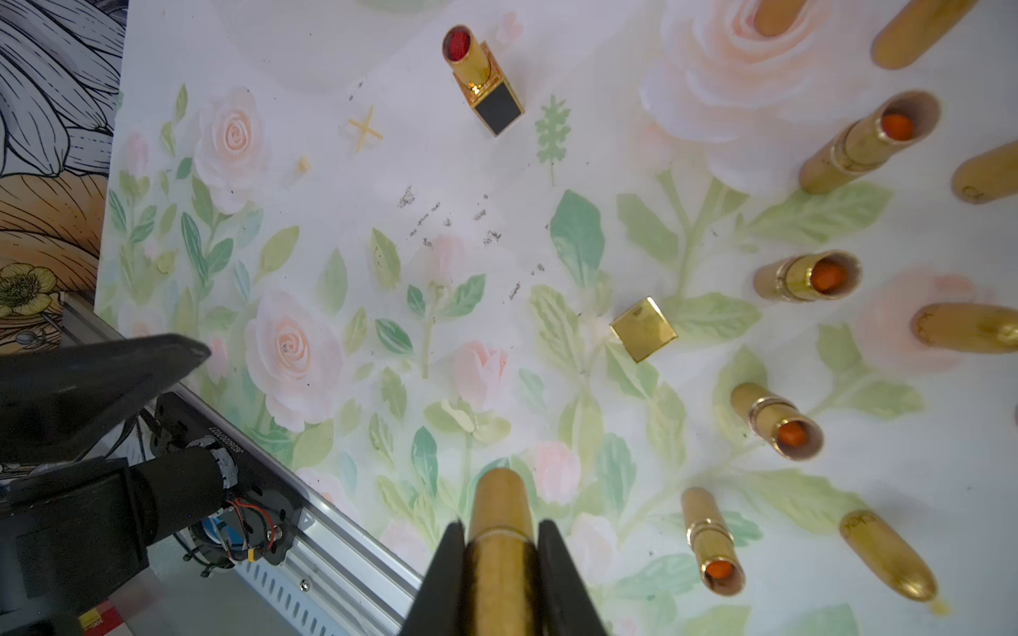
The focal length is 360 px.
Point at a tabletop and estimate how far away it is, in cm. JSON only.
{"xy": [341, 182], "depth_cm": 27.0}
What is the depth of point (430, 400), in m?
0.26
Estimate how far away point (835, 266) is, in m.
0.13
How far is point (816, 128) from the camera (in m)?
0.17
